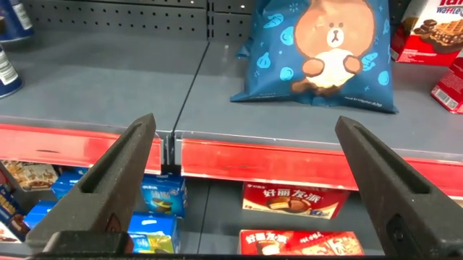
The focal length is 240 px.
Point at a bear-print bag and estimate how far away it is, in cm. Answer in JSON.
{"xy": [319, 58], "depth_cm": 28.2}
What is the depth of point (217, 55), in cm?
43.5
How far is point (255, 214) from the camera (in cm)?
65.6
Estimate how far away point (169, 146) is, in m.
0.27
